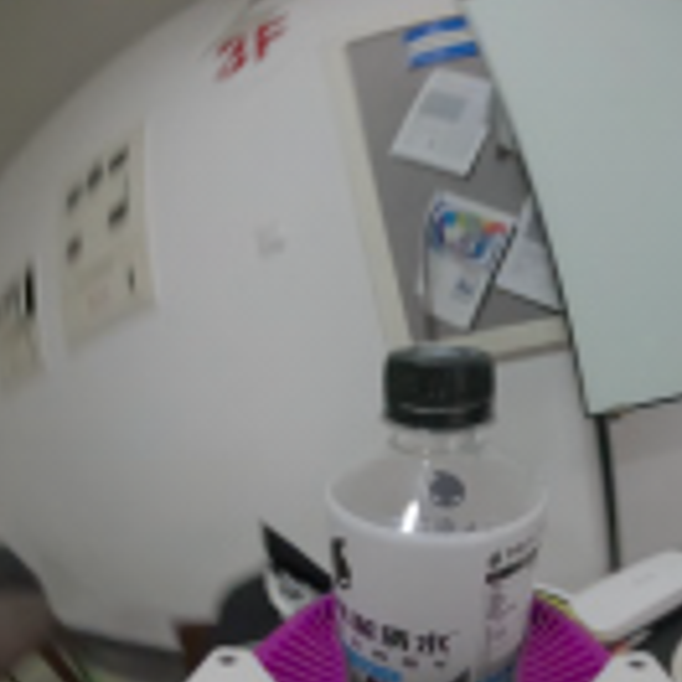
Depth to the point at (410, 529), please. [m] 0.08m.
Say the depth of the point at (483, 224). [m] 1.03m.
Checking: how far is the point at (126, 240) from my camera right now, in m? 1.43m.
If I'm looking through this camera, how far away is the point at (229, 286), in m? 1.29m.
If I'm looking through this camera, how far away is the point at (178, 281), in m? 1.35m.
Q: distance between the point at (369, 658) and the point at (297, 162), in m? 1.28m.
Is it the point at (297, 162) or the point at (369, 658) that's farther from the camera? The point at (297, 162).
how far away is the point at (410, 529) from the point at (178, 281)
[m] 1.40m.
